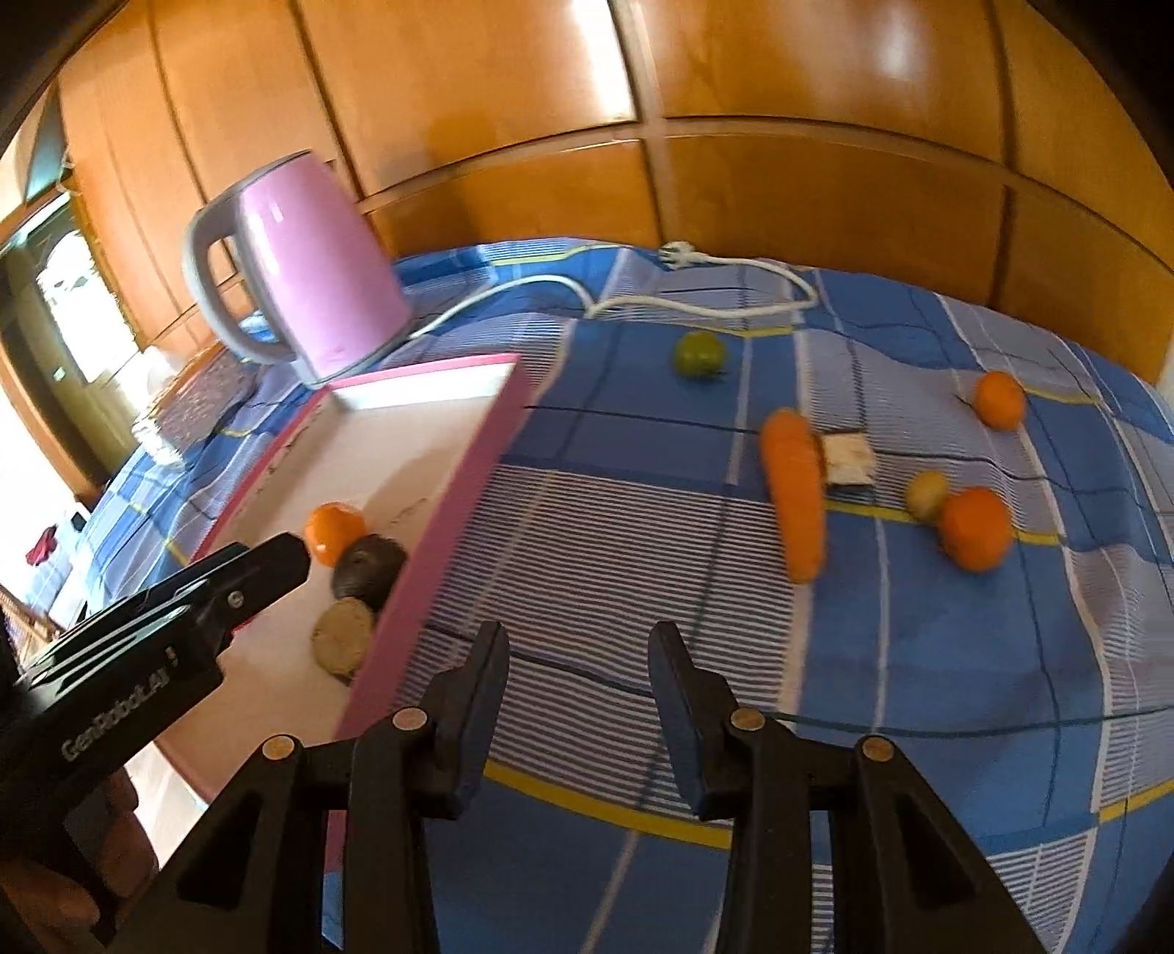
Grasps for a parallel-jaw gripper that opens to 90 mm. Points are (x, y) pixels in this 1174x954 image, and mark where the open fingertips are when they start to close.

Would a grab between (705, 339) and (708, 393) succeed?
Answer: Yes

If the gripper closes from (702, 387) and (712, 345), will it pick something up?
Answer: Yes

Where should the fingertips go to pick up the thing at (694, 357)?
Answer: [[655, 353], [751, 364]]

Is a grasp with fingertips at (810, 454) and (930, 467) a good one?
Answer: No

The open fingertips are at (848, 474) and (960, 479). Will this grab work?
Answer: No

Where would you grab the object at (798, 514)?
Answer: [[747, 478], [884, 488]]

